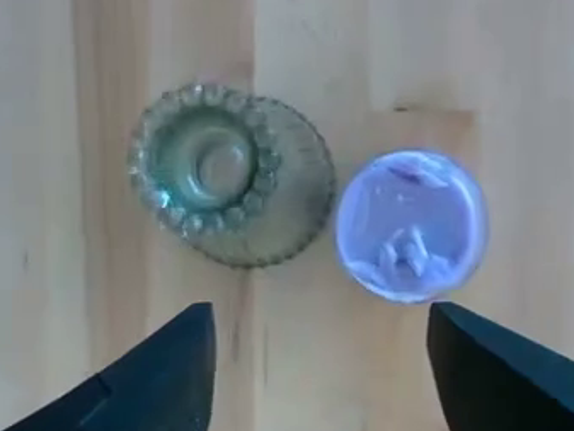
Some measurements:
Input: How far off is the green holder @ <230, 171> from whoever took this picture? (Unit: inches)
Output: 5.4 inches
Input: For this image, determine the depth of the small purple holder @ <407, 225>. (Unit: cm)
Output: 19.1 centimeters
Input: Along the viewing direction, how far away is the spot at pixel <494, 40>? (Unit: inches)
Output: 8.8 inches
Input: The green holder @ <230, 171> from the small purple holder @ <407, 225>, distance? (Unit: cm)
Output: 7.8 centimeters
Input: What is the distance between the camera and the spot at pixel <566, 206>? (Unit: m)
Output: 0.222 meters
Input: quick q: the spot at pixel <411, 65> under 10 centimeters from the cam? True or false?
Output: false
